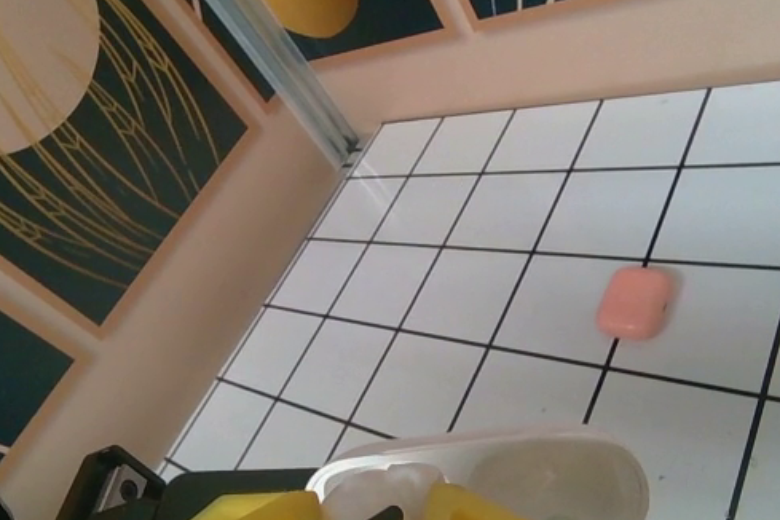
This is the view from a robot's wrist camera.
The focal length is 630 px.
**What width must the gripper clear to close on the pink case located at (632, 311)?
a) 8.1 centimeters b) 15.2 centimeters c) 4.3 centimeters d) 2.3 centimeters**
c) 4.3 centimeters

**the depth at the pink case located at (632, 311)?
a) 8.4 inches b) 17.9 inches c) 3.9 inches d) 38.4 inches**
b) 17.9 inches

